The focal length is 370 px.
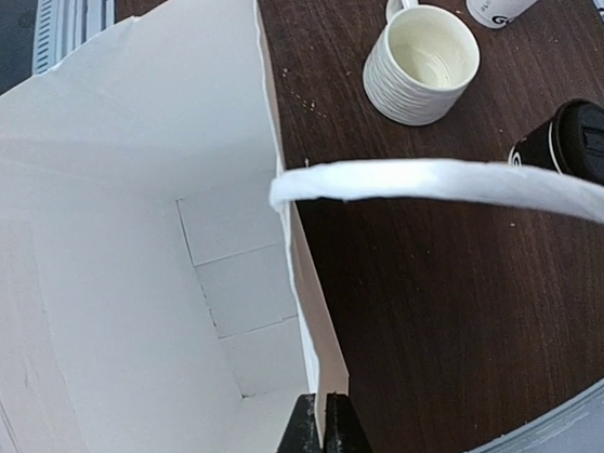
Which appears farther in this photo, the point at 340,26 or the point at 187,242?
the point at 340,26

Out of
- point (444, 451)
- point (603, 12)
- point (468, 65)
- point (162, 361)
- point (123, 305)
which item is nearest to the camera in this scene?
point (123, 305)

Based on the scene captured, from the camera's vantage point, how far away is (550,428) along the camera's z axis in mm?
363

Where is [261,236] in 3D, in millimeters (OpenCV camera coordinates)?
(-37, 9, 338)

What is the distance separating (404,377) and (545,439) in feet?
0.840

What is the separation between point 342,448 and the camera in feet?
0.219

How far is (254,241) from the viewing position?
33.7 cm

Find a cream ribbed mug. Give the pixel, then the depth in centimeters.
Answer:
(421,54), 33.9 centimeters

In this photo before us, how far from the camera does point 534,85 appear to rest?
36.6 centimetres

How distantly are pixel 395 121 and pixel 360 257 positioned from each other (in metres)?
0.145

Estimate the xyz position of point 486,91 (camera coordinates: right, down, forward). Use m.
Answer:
(0.211, -0.154, 0.364)

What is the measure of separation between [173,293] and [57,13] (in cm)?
42.5

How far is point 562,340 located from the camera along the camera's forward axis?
1.157 ft

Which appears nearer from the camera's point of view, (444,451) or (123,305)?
(123,305)

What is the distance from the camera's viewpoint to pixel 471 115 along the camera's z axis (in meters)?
0.363

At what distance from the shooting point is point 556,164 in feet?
0.860

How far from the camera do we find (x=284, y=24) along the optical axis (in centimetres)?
36.5

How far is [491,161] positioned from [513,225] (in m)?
0.075
